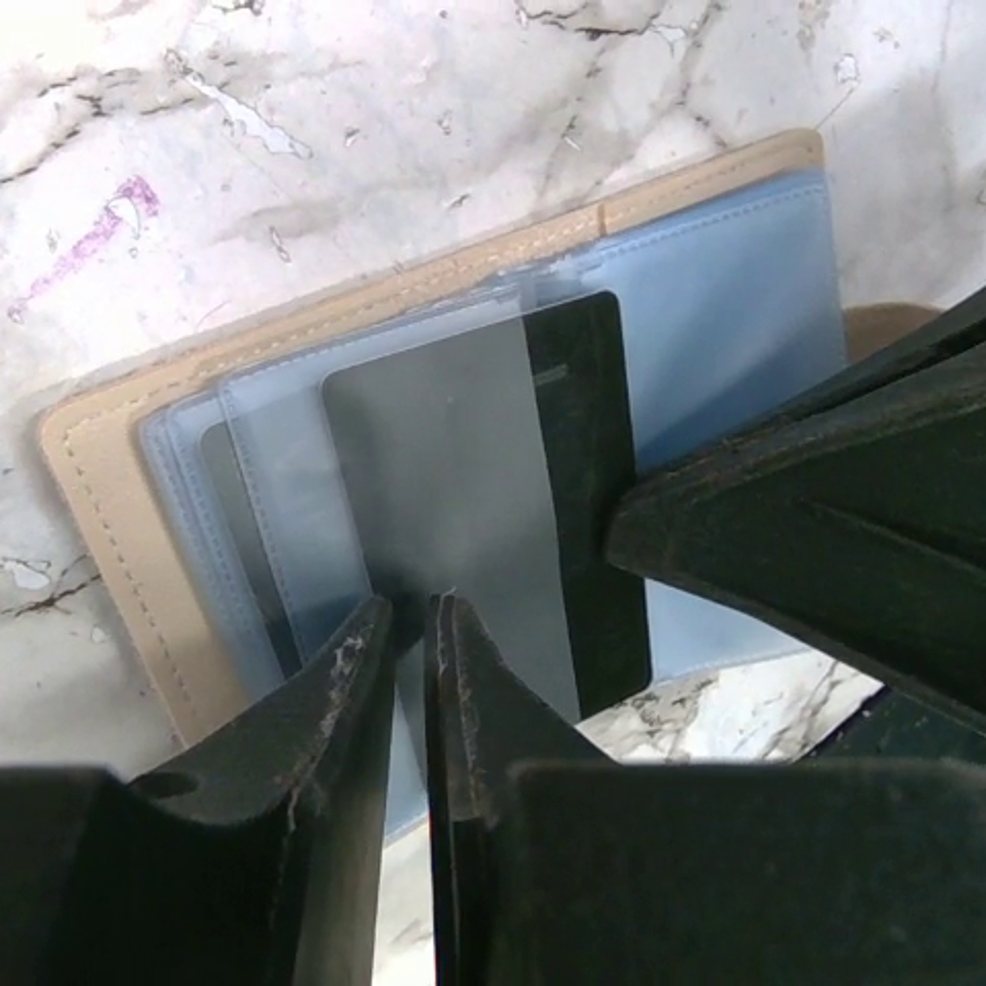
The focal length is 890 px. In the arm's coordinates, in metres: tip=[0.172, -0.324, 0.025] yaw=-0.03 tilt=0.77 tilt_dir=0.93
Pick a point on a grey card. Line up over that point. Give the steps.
Grey card: pixel (450, 483)
Spot straight below the gripper: (378, 589)
Gap right in the image ~ 0.010 m
Gap up in the image ~ 0.020 m
Image right, in the arm's axes = (cos(yaw), sin(yaw)) = (cos(-0.03), sin(-0.03)) = (1.000, -0.030)
Image up, in the arm's axes = (-sin(yaw), cos(yaw)) = (0.030, 1.000)
Move = gap right * image right + gap up * image up = 0.010 * (1.000, -0.030) + 0.020 * (0.030, 1.000) = (0.011, 0.020) m
Target = tip + move = (0.172, -0.324) + (0.011, 0.020) = (0.183, -0.304) m
Length of the move = sqrt(0.011**2 + 0.020**2) = 0.023 m
Lined up before the move (within 0.02 m)? 0.023 >= 0.02, so no
